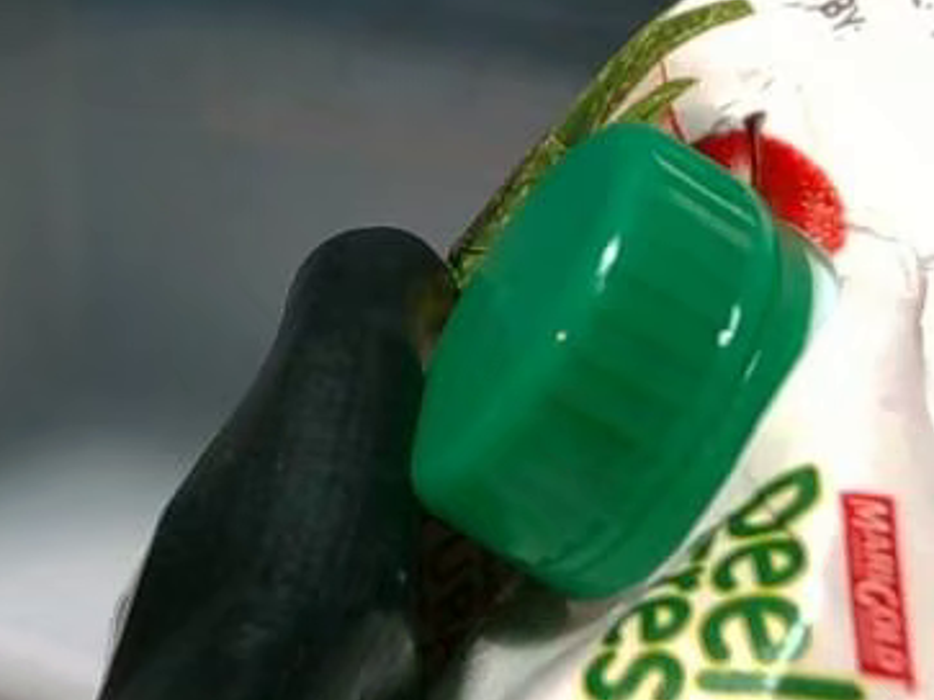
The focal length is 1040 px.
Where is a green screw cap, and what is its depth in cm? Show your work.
Pixel: (613, 351)
Edges: (488, 550), (727, 174)
Span in the image = √((727 − 488)² + (550 − 174)²) = 446 px
True span ≈ 2.8 cm
Distance = focal length × true span / span in the image = 1040 × 2.8 / 446 = 6.5 cm
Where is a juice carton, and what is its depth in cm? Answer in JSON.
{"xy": [855, 438], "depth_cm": 6.1}
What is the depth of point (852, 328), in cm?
6.6
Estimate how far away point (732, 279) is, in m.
0.062
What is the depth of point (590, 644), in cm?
6.2
